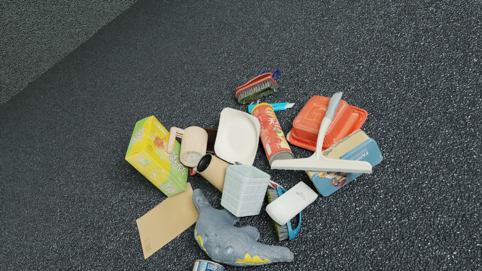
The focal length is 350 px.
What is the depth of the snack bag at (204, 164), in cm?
109.6
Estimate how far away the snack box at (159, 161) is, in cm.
106.5
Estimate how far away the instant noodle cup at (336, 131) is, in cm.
93.0
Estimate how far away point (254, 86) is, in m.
1.12
